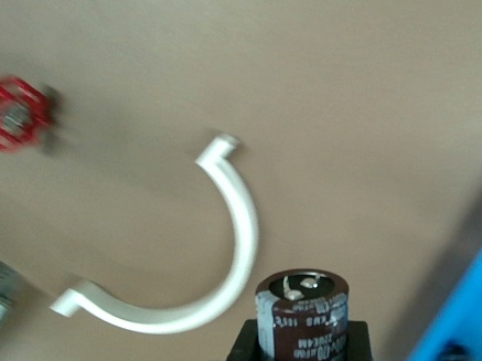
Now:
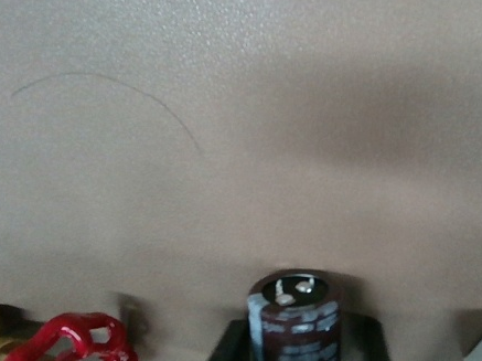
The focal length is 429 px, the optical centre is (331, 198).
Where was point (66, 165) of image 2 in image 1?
[34, 12]
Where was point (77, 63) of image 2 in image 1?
out of view
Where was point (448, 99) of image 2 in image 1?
[215, 26]
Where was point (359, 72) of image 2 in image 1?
[179, 5]
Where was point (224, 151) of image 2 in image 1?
[113, 25]
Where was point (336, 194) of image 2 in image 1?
[161, 58]
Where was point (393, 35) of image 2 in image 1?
out of view
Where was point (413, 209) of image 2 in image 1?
[194, 73]
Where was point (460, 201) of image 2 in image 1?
[216, 74]
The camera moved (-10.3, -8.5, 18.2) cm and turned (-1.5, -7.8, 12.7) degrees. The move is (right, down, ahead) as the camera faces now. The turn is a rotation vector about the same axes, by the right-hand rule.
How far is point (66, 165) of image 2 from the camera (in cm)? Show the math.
Same point in image 1: (34, 12)
Lens distortion: small
Without the rotation = (34, 12) rotated by (1.5, 7.8, -12.7) degrees = (80, 74)
Shift in y = 74 - 165 = -91 px
Pixels from centre = 74 - 198 = -124 px
Depth = (focal length × move down - pixels from centre × move ahead) / shift = (429 × (-8.5) - (-124) × 18.2) / (-91) = (-3646.5 - (-2256.8)) / (-91) = -1389.7 / (-91) = 15.3 cm
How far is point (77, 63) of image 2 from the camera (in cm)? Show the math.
Same point in image 1: out of view, so can't triangulate
Depth by eye ≈ 13.6 cm
